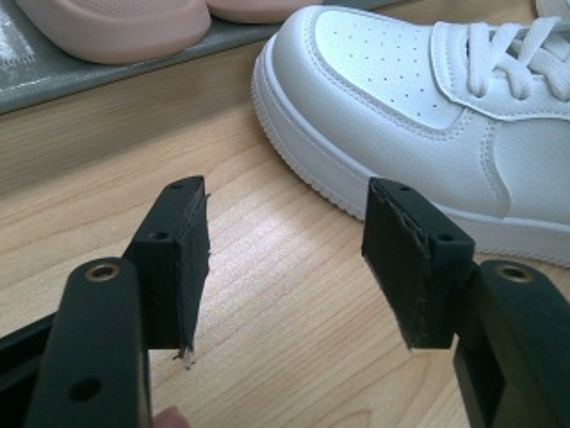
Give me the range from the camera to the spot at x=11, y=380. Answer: Approximately 5.9 cm.
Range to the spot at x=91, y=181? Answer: Approximately 16.7 cm.
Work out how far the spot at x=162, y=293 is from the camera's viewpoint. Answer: Approximately 7.8 cm.
